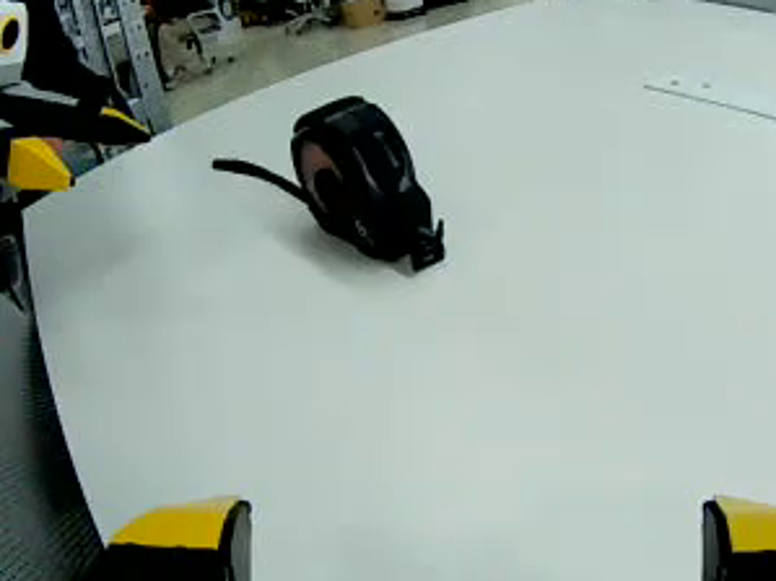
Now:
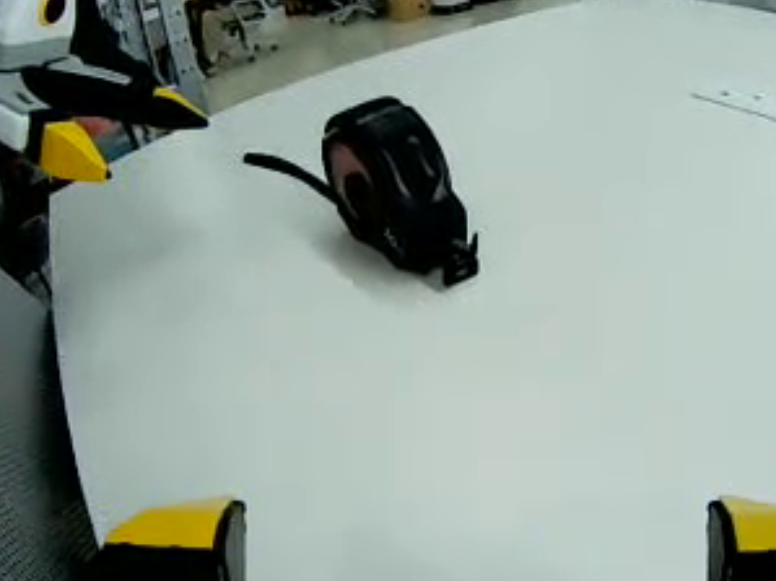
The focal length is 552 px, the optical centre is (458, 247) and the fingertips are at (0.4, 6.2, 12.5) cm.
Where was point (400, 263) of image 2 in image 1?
[370, 252]
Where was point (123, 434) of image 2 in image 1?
[110, 431]
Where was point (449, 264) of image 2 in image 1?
[417, 251]
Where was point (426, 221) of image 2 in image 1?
[393, 210]
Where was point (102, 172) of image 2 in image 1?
[69, 182]
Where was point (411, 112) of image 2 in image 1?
[375, 109]
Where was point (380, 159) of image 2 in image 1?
[348, 154]
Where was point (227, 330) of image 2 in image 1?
[208, 324]
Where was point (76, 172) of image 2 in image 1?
[46, 183]
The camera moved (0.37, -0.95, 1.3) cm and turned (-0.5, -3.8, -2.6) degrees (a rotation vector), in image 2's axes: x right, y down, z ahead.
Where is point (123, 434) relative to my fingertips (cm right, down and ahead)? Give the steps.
Match in image 1: (110, 431)
Lens distortion: too large to triangulate
Depth ≈ 22.3 cm
Right of the camera ≈ -16.4 cm
Down from the camera ≈ 9.2 cm
Offset = (right, down, depth) - fingertips = (-16.4, 9.2, 22.3) - (0.4, 6.2, 12.5) = (-16.8, 3.0, 9.8) cm
Between the fingers? no
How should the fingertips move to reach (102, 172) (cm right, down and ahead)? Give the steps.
Match in image 1: (69, 182)
Lens distortion: too large to triangulate
Depth ≈ 24.5 cm
Right of the camera ≈ -18.8 cm
Down from the camera ≈ -3.9 cm
Offset = (right, down, depth) - fingertips = (-18.8, -3.9, 24.5) - (0.4, 6.2, 12.5) = (-19.2, -10.1, 12.0) cm
Between the fingers? no
